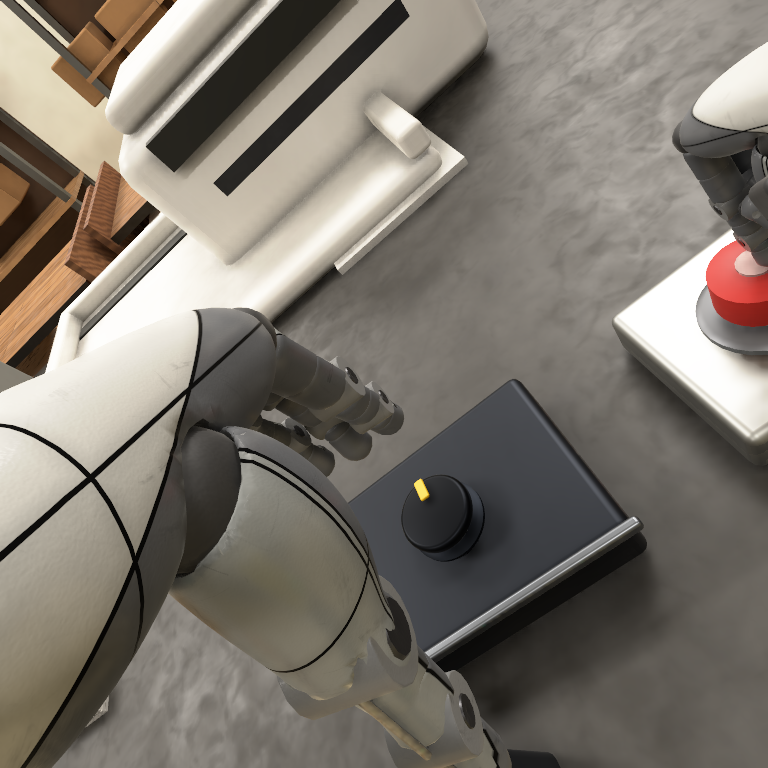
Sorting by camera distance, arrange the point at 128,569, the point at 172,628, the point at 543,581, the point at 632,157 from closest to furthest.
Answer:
the point at 128,569, the point at 543,581, the point at 632,157, the point at 172,628

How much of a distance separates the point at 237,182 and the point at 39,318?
1.910 metres

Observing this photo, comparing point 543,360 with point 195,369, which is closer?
point 195,369

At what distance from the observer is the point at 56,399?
7.1 cm

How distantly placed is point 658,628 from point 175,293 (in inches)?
38.58

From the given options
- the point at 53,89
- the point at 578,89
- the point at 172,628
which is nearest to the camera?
the point at 172,628

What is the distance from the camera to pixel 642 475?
1.308ft

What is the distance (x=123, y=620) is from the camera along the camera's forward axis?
0.062m

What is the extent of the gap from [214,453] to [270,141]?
2.832ft

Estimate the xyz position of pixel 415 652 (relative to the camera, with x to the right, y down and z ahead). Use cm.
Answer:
(0.7, 5.7, 11.3)

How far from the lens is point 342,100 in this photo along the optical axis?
0.831m

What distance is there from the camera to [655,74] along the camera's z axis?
0.610m

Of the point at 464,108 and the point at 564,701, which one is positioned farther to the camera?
the point at 464,108

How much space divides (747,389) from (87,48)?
4135mm

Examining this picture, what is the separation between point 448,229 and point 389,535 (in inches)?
16.78

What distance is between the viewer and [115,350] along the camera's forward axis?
9.1 cm

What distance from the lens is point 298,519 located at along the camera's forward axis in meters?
0.087

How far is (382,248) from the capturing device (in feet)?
2.521

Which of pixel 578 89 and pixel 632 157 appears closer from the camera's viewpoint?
pixel 632 157

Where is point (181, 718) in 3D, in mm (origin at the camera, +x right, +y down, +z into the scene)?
(-210, 348, 548)

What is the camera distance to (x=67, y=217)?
4.026 metres

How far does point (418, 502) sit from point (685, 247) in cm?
33.1

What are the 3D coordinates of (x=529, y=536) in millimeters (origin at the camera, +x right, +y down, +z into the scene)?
(102, 107, 369)
